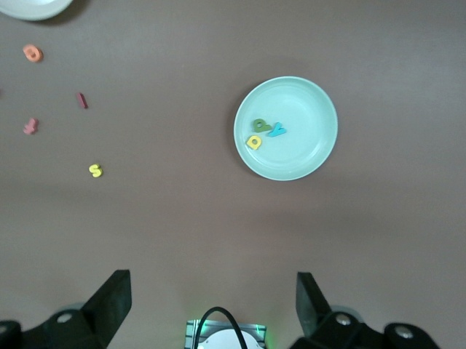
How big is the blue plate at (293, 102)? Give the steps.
Physical size ≈ 19.9 cm
Opposite edges: (248, 165), (323, 90)
Size in pixels = sqrt((323 - 248)^2 + (165 - 90)^2) = 106 px
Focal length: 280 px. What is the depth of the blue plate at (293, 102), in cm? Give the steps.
Distance from the camera = focal length * physical size / size in pixels = 280 * 19.9 / 106 = 52.6 cm
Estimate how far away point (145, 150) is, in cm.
56.5
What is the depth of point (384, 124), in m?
0.568
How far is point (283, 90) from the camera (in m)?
0.535
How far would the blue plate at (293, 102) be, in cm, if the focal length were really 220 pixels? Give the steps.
Distance from the camera = focal length * physical size / size in pixels = 220 * 19.9 / 106 = 41.3 cm
